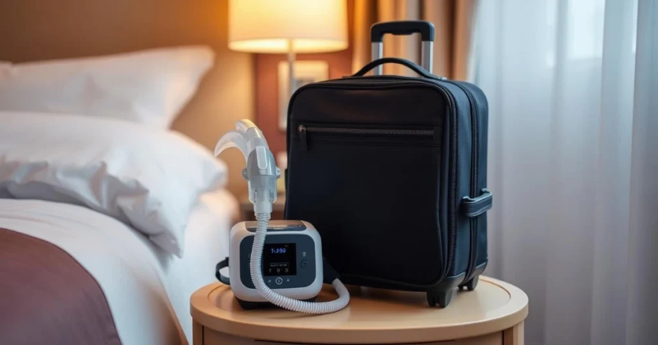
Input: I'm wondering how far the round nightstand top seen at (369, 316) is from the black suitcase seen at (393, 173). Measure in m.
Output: 0.25 m
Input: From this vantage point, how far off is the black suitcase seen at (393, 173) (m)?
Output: 1.72 m
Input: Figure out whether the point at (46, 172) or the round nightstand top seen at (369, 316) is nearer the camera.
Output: The round nightstand top seen at (369, 316)
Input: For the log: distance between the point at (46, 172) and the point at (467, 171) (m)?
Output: 0.86 m
